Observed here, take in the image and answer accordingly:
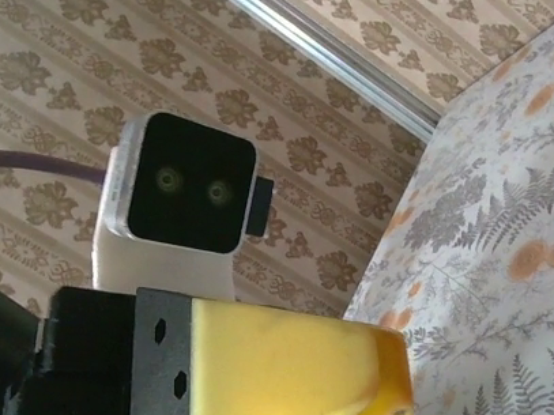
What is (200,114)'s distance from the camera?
2.789 feet

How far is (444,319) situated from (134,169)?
39.6 cm

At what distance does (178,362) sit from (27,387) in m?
0.051

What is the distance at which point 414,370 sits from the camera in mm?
482

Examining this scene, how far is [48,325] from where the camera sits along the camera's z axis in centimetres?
14.5

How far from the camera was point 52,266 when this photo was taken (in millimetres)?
733

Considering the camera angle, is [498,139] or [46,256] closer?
[498,139]

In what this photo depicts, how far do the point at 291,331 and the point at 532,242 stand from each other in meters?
0.388

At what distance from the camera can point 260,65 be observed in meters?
0.900

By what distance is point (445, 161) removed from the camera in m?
0.733

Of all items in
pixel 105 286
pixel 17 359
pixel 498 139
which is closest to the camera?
pixel 105 286

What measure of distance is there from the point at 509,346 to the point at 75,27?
0.749 meters

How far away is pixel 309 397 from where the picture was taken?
100mm

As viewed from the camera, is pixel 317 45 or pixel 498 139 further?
pixel 317 45

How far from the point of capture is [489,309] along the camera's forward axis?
1.415 feet

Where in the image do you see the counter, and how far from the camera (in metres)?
[520, 374], 0.349 metres

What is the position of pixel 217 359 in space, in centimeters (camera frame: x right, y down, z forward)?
(-1.2, 3.1, 10.6)

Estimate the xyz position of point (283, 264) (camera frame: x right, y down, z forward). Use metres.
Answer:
(0.012, 0.090, 0.826)
